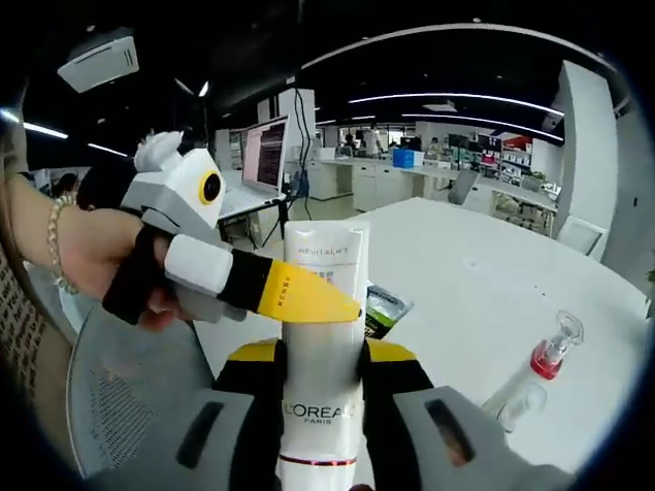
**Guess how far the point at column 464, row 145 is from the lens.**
4068 mm

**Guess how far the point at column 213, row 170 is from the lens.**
143 mm

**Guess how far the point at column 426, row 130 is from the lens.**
4705 mm

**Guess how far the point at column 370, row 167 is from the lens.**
2835 mm

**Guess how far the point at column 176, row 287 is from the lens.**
101 mm

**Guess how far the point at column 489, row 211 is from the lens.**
1857 mm

